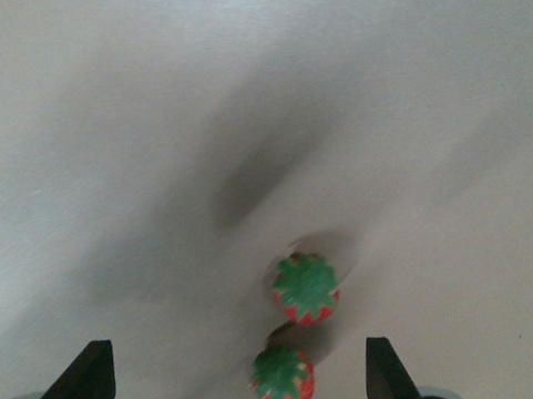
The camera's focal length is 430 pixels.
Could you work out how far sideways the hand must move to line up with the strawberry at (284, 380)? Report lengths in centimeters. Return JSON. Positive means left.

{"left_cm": -1.9}

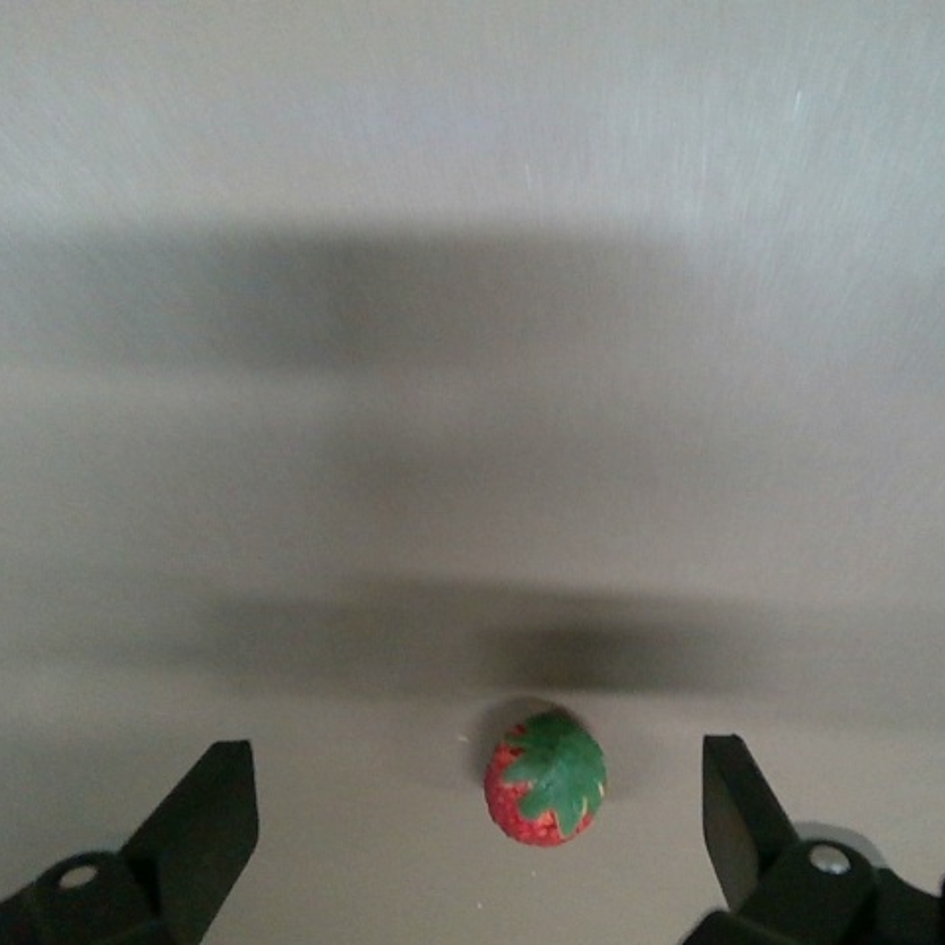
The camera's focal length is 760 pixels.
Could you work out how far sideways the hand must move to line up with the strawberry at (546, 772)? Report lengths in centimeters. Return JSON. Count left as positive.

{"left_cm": -1.5}

